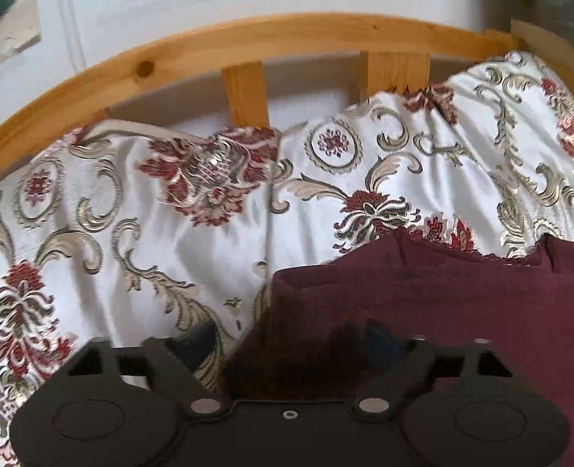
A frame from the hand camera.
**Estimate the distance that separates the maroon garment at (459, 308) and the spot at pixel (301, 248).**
around 137 mm

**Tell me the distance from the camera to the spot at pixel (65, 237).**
around 210 mm

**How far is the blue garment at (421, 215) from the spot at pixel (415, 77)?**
This photo doesn't show any blue garment.

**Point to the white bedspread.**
(141, 227)

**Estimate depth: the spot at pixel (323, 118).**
around 354 mm

